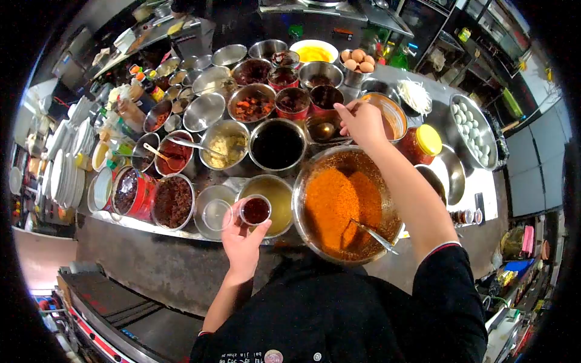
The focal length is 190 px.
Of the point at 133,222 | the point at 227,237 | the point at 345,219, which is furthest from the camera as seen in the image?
the point at 133,222

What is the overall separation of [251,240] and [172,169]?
0.43 meters

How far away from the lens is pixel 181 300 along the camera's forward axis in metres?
1.25

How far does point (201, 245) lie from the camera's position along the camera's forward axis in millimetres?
1308

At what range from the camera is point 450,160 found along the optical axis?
0.55 metres

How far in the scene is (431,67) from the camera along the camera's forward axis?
1461 mm

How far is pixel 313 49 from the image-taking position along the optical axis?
0.66 m

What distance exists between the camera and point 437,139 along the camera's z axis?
0.41m

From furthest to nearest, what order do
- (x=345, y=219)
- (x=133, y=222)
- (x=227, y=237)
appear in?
(x=133, y=222), (x=345, y=219), (x=227, y=237)

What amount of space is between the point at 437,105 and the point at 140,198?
138.0 centimetres

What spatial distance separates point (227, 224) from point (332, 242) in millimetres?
301

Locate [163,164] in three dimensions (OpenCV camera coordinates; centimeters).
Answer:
(-43.4, -6.9, 51.8)

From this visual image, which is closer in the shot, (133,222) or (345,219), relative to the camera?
(345,219)

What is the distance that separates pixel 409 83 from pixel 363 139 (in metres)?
0.61

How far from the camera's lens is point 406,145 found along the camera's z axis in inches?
18.44

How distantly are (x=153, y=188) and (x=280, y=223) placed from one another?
423mm

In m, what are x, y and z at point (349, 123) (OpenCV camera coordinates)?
(0.109, -0.116, 0.328)

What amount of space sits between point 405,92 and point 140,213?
3.534 ft

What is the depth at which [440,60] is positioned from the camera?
123.2 cm

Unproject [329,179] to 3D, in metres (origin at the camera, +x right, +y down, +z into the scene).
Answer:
(0.111, -0.015, 0.532)

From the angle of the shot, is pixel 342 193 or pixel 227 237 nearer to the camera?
pixel 227 237

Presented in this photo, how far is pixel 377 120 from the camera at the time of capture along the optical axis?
29.8cm
